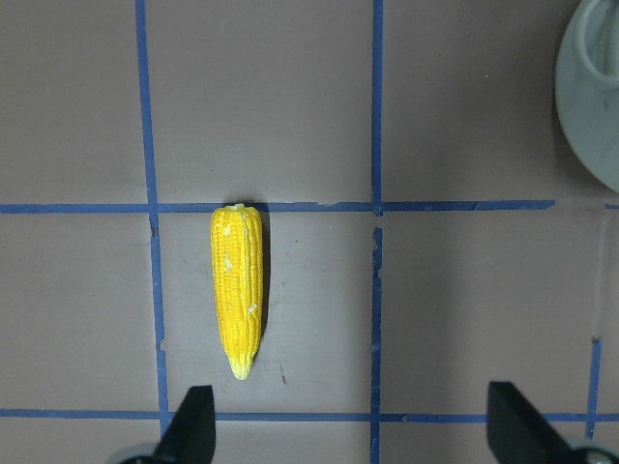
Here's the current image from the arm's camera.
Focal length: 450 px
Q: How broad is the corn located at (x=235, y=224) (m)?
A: 0.047
